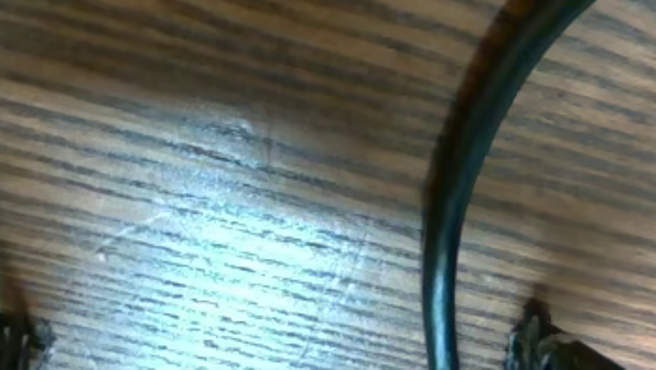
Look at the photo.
1. Depth of the spot at (57,76) from the viewer? Tell me briefly.
The estimated depth of the spot at (57,76) from the camera is 71 millimeters.
2. Looking at this photo, what's the depth of the spot at (109,160)? Tell me briefly.
Measured from the camera, the spot at (109,160) is 78 millimeters away.
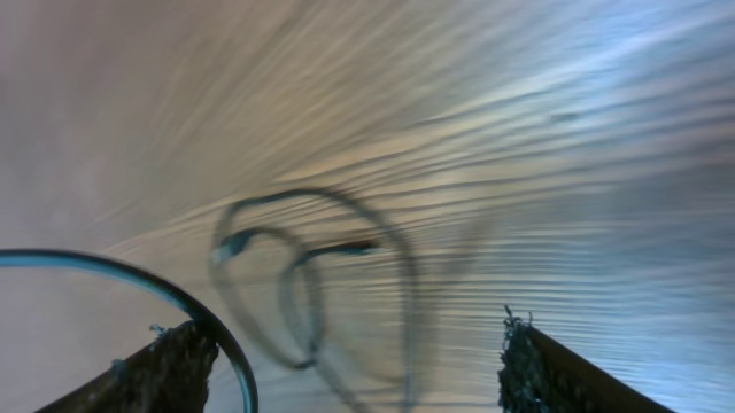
3. Depth of the spot at (453,156) from the viewer? Tell me briefly.
The estimated depth of the spot at (453,156) from the camera is 189 millimeters.
4. Looking at this photo, what's the depth of the spot at (56,388)? Tell me briefly.
Measured from the camera, the spot at (56,388) is 743 millimeters away.
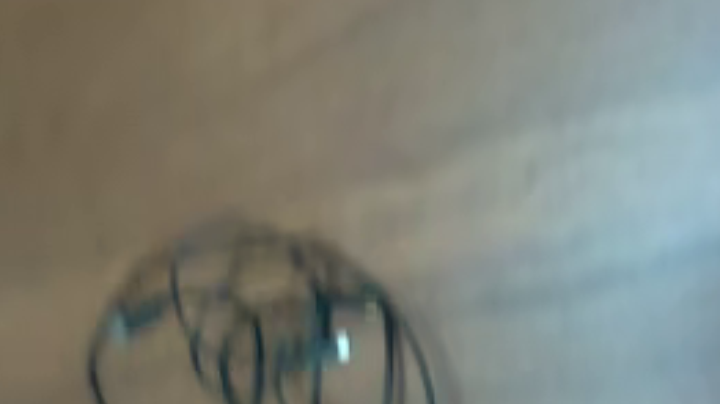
5. Depth of the spot at (350,372) from the viewer? Tell me briefly.
The estimated depth of the spot at (350,372) from the camera is 527 millimeters.
6. Looking at this photo, what's the depth of the spot at (48,180)? Tell me briefly.
Measured from the camera, the spot at (48,180) is 634 millimeters away.
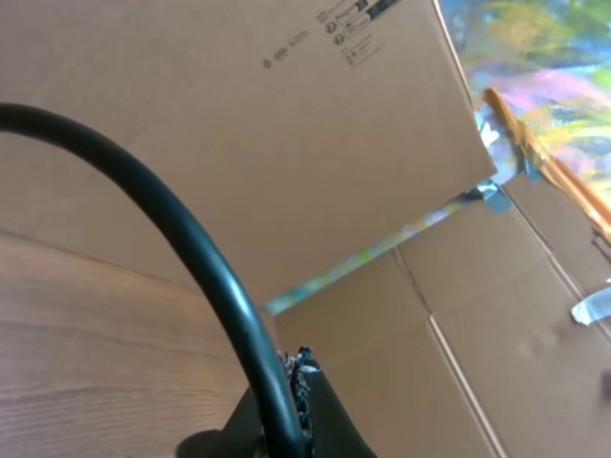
7. Depth of the spot at (181,28) from the viewer? Tell me briefly.
The estimated depth of the spot at (181,28) from the camera is 519 millimeters.
8. Looking at this photo, what's the depth of the spot at (200,218)? Tell me briefly.
Measured from the camera, the spot at (200,218) is 827 millimeters away.
